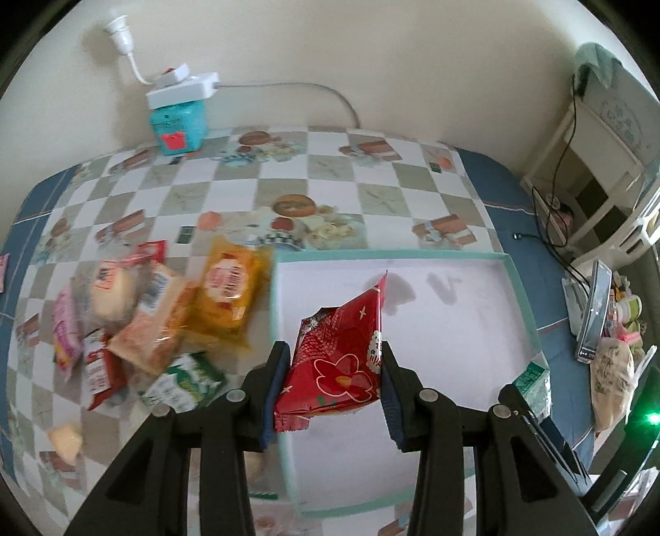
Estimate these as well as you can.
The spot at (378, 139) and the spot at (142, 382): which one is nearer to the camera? The spot at (142, 382) sits closer.
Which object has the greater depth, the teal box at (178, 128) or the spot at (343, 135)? The spot at (343, 135) lies farther out.
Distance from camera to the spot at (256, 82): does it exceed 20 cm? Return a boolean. true
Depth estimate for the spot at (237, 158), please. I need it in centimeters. 32.5 cm, roughly.
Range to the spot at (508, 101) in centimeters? Somewhere near 30.7 cm.
